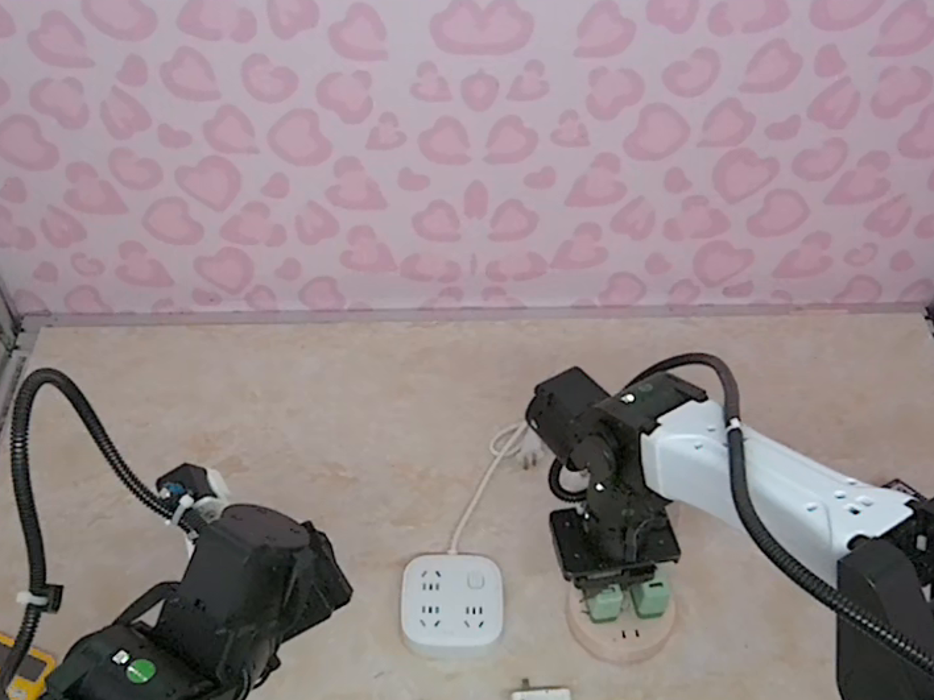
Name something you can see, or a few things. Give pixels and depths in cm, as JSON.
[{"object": "white square power strip", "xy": [451, 604], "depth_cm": 95.1}]
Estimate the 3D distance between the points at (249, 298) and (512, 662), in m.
0.577
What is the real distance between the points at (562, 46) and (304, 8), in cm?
26.1
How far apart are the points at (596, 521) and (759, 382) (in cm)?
46.7
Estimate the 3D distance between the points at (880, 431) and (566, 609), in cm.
44.2
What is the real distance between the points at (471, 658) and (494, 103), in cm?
57.0
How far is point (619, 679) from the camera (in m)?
0.931
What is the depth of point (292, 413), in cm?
114.0
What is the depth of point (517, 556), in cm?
101.0
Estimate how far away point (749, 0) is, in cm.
96.2
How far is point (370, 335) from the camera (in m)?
1.221
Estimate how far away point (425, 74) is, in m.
1.023
